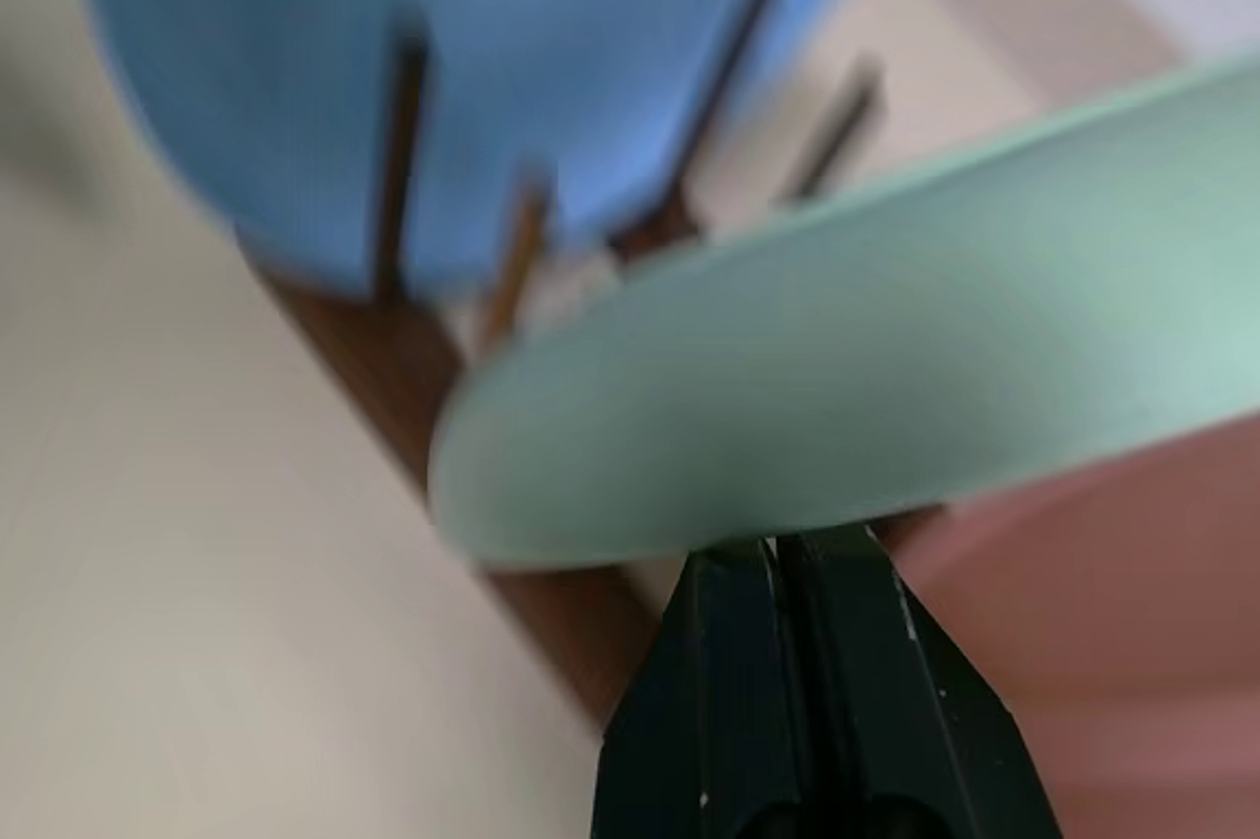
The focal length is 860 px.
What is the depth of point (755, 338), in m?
0.072
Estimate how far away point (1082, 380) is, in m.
0.067
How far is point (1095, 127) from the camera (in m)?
0.067
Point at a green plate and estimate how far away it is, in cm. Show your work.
Location: (1156, 266)
Edges: (887, 185), (982, 488)
Apparent size = sqrt((982 - 887)^2 + (488 - 185)^2) = 318 px
Physical size ≈ 2.6 cm
Depth = focal length * physical size / apparent size = 860 * 2.6 / 318 = 7.0 cm
